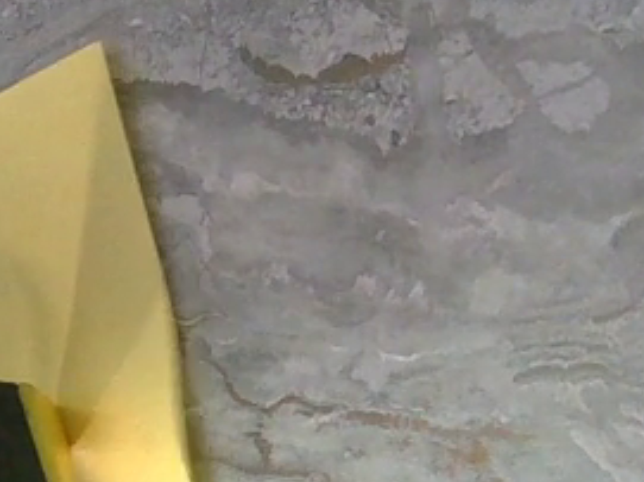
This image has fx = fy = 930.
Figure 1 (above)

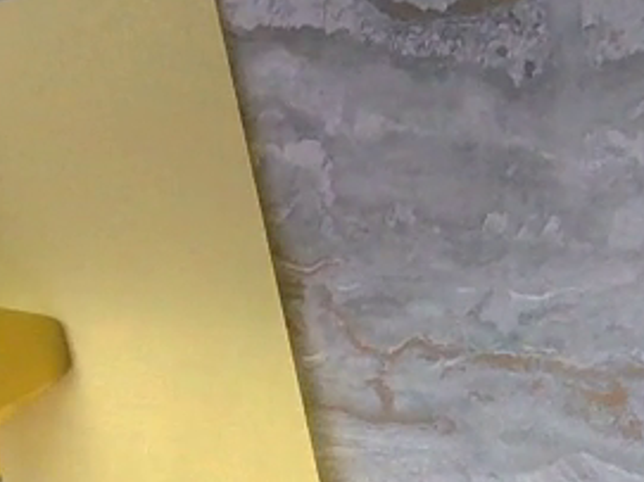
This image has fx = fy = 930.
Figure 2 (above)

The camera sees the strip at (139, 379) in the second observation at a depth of 239 mm.
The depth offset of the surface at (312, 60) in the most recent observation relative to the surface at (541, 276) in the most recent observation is 30 mm.
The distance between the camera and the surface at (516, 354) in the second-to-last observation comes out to 179 mm.
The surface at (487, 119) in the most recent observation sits 191 mm from the camera.
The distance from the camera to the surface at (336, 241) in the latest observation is 217 mm.
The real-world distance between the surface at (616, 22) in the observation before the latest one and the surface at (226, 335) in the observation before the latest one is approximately 106 mm.
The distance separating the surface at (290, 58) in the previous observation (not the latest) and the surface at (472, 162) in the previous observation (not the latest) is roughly 47 mm.
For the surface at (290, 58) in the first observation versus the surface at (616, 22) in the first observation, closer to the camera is the surface at (616, 22) in the first observation.
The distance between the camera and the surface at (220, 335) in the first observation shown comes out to 217 mm.
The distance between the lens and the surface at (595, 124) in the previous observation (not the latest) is 168 mm.
